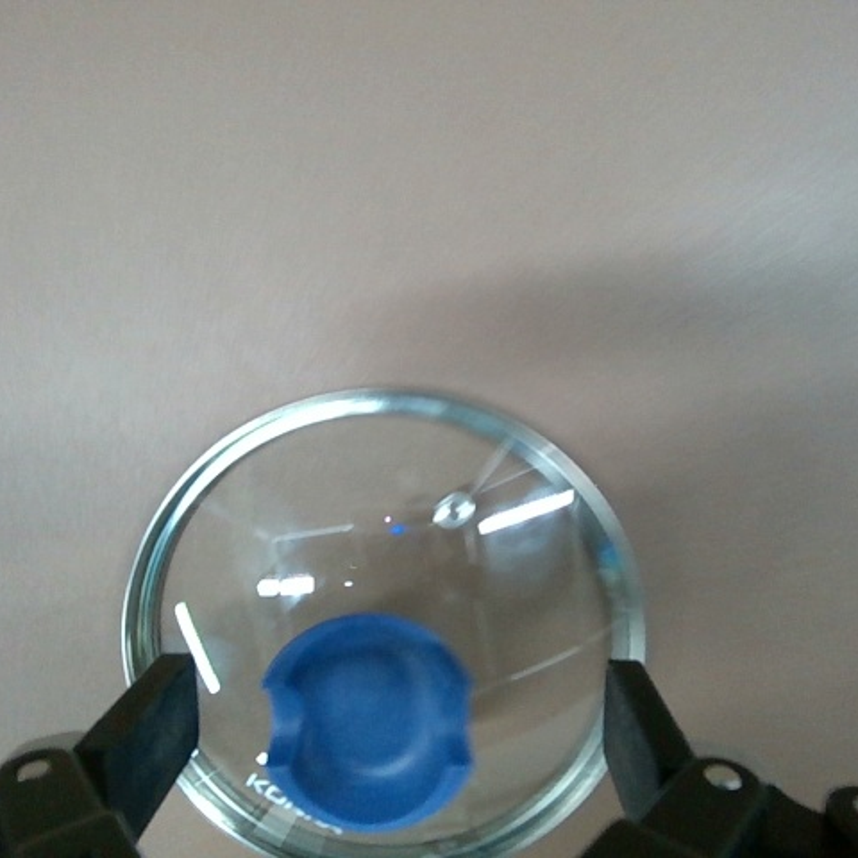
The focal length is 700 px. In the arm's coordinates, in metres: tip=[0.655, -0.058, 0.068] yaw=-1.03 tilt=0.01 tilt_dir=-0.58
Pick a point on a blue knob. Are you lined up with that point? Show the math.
Blue knob: at (370, 717)
Where the gripper would land: (404, 672)
Offset right in the image ≈ -0.009 m
Offset up in the image ≈ -0.013 m
Image right, in the arm's axes = (cos(yaw), sin(yaw)) = (cos(-1.03), sin(-1.03)) = (0.515, -0.857)
Image up, in the arm's axes = (-sin(yaw), cos(yaw)) = (0.857, 0.515)
Move = offset right × image right + offset up × image up = -0.009 × (0.515, -0.857) + (-0.013) × (0.857, 0.515) = (-0.016, 0.001) m
Goal = tip + move = (0.655, -0.058) + (-0.016, 0.001) = (0.639, -0.057) m
Distance to move = √((-0.016)² + 0.001²) = 0.016 m
Lined up (within 0.02 m)? 0.016 < 0.02, so yes
